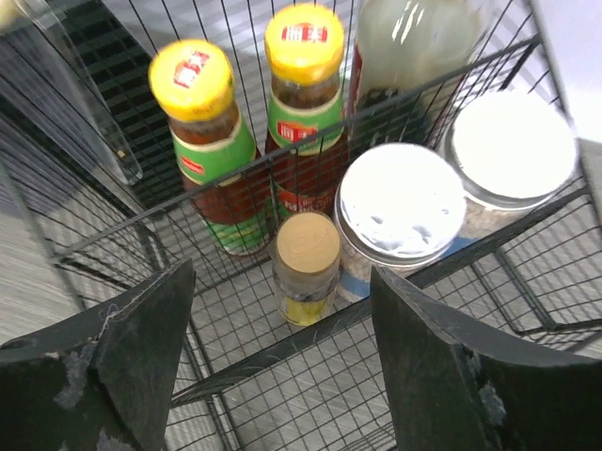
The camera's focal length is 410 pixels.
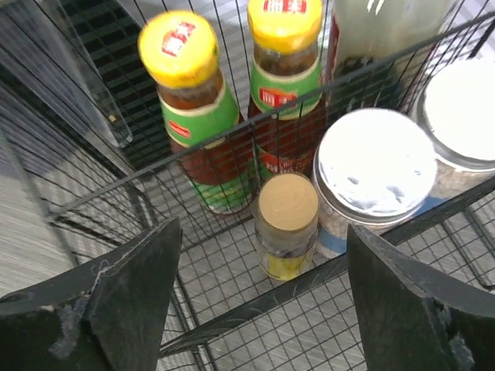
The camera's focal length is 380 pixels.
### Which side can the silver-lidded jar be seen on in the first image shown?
right

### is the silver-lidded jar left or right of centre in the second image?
right

